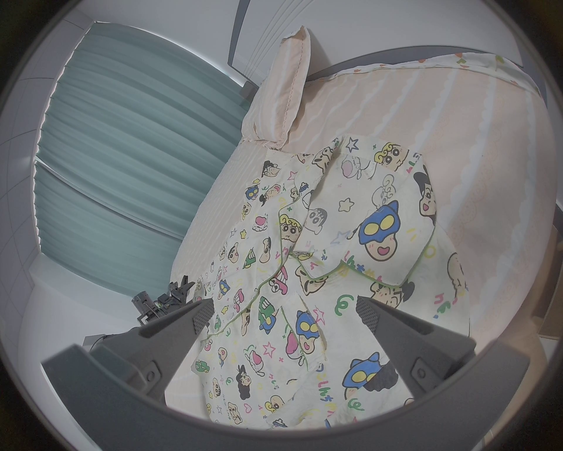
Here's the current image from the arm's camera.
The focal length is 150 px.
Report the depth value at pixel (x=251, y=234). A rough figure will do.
About 0.34 metres

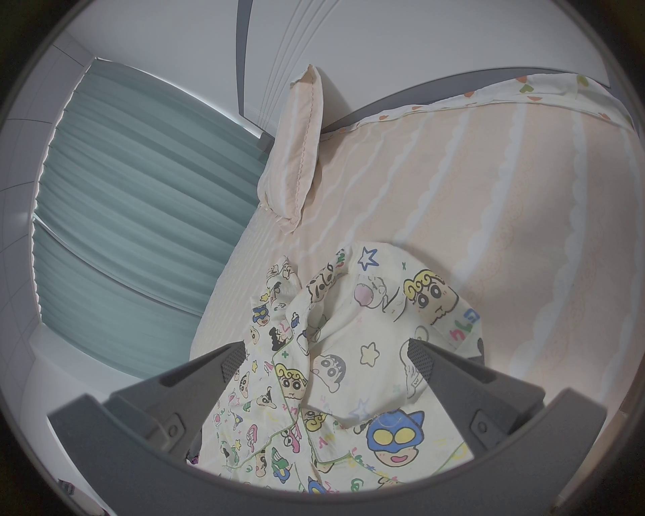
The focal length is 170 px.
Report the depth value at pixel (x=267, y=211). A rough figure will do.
About 0.75 metres

